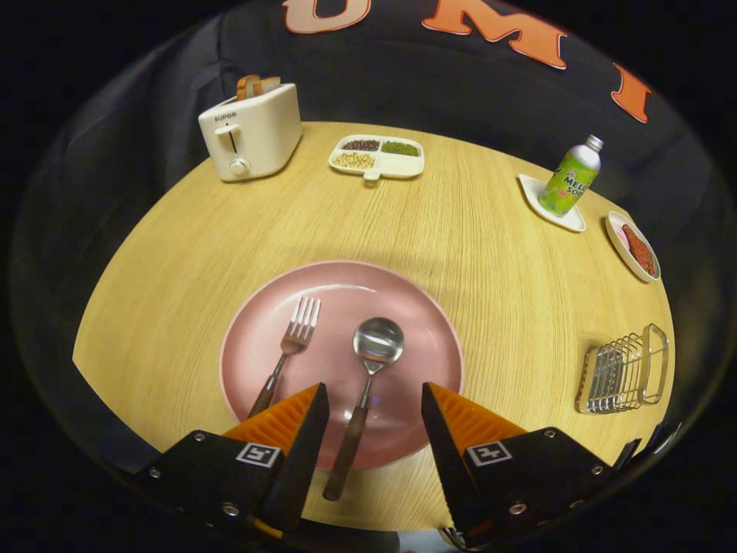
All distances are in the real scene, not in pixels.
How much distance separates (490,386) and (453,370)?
0.057m

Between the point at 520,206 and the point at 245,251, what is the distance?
1.455 ft

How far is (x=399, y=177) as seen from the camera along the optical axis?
0.390 metres

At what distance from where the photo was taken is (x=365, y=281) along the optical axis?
253 millimetres

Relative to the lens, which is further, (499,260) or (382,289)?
(499,260)

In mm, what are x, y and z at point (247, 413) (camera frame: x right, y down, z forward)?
(-105, 132, 166)

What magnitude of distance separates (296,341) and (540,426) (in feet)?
0.911

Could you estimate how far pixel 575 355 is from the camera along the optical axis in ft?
0.710

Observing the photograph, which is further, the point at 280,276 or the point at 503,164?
the point at 503,164

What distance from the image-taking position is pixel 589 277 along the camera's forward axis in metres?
0.286

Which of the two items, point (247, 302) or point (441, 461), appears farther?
point (247, 302)

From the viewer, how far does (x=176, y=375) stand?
19.7cm

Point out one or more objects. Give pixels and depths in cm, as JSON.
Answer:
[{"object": "counter", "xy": [185, 253], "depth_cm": 28.8}, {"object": "pink plate", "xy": [415, 307], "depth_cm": 23.8}]

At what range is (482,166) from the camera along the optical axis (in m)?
0.450

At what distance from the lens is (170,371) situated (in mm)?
198

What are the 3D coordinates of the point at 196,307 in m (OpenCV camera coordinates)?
(-0.203, 0.039, 0.245)

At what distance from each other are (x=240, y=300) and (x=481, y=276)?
0.281 meters

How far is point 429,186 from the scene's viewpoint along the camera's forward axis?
1.262 feet
